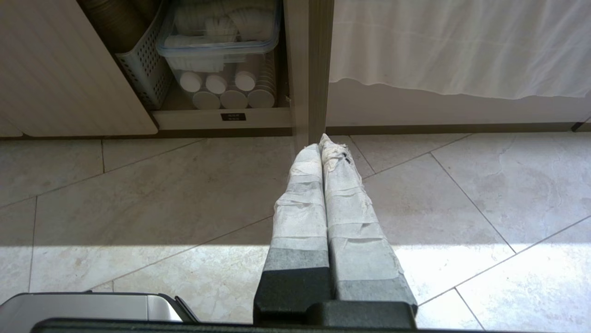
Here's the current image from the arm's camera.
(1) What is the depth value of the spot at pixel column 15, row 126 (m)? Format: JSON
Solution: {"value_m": 0.868}
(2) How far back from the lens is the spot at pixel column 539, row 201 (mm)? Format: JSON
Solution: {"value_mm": 782}
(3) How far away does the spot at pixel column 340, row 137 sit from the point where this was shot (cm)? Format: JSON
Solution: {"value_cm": 93.4}
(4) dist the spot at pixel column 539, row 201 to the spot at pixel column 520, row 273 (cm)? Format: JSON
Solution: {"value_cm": 22.6}
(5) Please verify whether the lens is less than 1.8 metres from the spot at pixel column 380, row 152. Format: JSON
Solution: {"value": true}
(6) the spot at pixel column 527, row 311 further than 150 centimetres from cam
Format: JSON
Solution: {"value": false}
